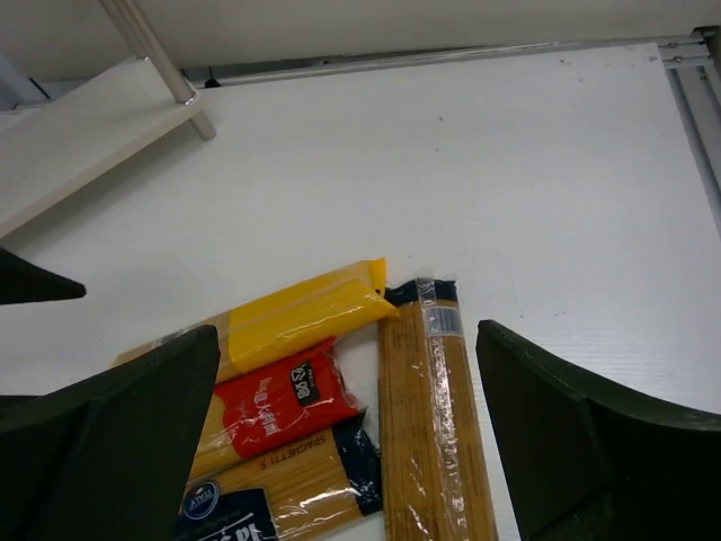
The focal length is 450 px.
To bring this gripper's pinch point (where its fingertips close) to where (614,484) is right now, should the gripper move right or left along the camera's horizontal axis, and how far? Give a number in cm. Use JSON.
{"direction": "right", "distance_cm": 4.4}

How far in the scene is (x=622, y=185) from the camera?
0.454 meters

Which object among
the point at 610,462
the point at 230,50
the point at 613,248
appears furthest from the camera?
the point at 230,50

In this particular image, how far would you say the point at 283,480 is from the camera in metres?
0.341

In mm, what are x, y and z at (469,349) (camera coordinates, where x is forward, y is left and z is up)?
(395, -95, -68)

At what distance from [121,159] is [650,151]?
2.051ft

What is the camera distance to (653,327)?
0.372m

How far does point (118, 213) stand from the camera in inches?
23.51

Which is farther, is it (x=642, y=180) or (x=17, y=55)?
(x=17, y=55)

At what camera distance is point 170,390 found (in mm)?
111

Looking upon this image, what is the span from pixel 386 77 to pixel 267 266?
1.101 feet

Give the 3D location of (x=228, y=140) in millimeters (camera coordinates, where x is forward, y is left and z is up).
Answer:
(632, 192, 190)

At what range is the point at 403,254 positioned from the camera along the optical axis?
0.462 metres

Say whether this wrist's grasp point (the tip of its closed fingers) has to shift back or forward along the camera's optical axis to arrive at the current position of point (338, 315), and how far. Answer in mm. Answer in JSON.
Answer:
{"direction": "forward", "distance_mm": 247}

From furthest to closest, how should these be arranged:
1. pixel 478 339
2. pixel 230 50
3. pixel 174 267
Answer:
pixel 230 50
pixel 174 267
pixel 478 339

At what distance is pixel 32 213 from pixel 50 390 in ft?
0.738

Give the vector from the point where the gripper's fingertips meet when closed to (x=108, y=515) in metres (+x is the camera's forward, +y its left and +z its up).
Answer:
(-0.065, 0.043, -0.027)

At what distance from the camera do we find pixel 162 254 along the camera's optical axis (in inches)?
21.23

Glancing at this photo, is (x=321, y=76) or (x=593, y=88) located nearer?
(x=593, y=88)

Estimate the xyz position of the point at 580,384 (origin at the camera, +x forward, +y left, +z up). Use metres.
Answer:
(0.089, -0.044, -0.022)

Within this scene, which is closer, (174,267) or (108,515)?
(108,515)

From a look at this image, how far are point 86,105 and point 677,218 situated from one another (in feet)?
2.485

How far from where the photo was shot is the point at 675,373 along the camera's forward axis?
349mm

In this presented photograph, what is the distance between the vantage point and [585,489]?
0.078 m

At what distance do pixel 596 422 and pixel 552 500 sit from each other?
0.093 feet

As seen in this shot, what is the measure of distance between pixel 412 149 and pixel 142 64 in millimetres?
442

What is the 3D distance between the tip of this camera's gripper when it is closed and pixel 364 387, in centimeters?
26.1
